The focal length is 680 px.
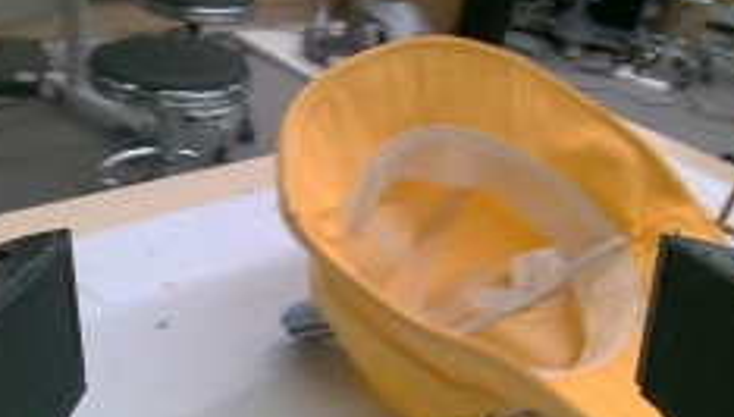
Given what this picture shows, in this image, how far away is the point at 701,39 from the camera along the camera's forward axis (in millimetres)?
3843

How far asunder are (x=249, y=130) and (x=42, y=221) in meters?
1.60

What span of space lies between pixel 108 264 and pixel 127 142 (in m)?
1.62

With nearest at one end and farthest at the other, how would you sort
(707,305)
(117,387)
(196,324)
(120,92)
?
(707,305), (117,387), (196,324), (120,92)

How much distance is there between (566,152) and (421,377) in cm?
16.9

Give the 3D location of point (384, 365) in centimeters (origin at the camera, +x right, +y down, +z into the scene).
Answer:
(0.6, 6.1, 26.4)

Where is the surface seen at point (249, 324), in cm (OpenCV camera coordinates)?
(-6.1, 6.0, 34.5)

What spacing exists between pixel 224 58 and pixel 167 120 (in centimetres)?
16.9

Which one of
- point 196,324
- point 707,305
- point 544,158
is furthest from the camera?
point 544,158

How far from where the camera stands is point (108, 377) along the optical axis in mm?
293

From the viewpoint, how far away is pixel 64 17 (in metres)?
1.85

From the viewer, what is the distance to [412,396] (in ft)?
0.90

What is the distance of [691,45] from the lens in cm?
363.5

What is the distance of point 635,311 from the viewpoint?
327mm

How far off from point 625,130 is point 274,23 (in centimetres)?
291.3

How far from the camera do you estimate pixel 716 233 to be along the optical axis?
0.37 meters

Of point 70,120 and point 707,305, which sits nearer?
point 707,305

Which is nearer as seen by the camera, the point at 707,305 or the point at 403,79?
the point at 707,305

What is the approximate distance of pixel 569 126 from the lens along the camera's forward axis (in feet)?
1.22

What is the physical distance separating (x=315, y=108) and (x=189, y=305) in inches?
5.51

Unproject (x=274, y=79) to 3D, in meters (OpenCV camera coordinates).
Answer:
(-0.343, -0.469, 2.485)

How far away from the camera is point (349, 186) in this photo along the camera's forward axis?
0.920 ft
